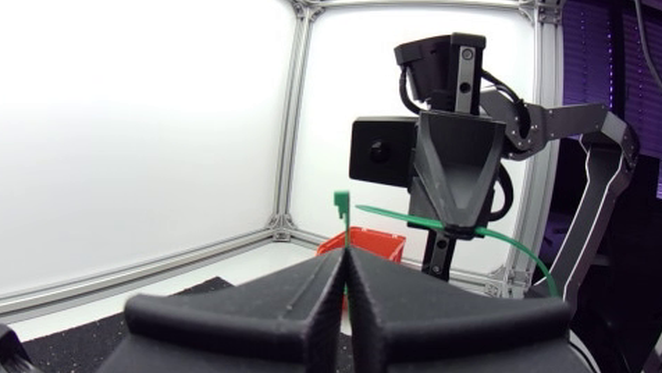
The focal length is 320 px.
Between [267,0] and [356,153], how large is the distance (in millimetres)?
787

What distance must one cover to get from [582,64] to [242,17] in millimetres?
2588

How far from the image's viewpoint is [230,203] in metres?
0.840

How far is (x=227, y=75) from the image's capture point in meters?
0.736

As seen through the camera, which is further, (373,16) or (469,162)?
(373,16)

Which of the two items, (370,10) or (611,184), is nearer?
(611,184)

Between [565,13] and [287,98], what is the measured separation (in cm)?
256.6

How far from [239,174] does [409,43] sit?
70.6 cm

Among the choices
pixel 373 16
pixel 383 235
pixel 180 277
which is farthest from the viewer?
pixel 373 16

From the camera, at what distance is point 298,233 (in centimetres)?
98.0

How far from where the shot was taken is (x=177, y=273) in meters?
0.648

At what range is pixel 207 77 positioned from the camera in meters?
0.682

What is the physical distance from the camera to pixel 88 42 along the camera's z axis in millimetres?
398

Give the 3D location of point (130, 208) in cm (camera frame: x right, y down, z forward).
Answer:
(-42.0, 5.0, 56.3)

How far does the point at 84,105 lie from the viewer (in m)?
0.428

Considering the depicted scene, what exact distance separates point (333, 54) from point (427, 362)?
0.963 meters

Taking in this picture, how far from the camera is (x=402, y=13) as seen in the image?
0.790 metres

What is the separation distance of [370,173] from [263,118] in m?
0.736

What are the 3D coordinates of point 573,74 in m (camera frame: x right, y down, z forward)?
(1.961, -0.882, 1.876)

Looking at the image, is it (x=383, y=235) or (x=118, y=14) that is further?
(x=383, y=235)

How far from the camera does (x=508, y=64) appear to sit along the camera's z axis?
0.676m

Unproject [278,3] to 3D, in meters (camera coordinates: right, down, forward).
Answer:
(-0.164, -0.549, 0.829)

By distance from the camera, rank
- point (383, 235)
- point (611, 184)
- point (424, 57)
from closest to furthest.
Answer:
point (424, 57) → point (611, 184) → point (383, 235)
